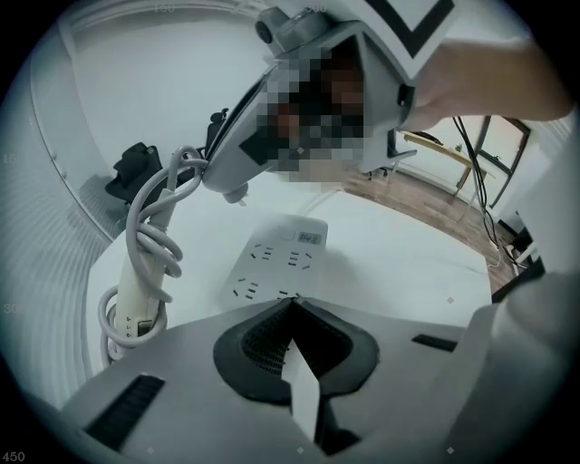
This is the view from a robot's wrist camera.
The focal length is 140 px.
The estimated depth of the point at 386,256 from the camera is 7 inches.
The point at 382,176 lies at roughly 81 inches from the camera.
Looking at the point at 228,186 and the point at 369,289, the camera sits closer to the point at 228,186.
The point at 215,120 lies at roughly 54 inches from the camera.
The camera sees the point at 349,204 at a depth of 10 inches.
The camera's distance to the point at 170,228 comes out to 9 inches.
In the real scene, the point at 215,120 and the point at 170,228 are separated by 78 inches, point to point.
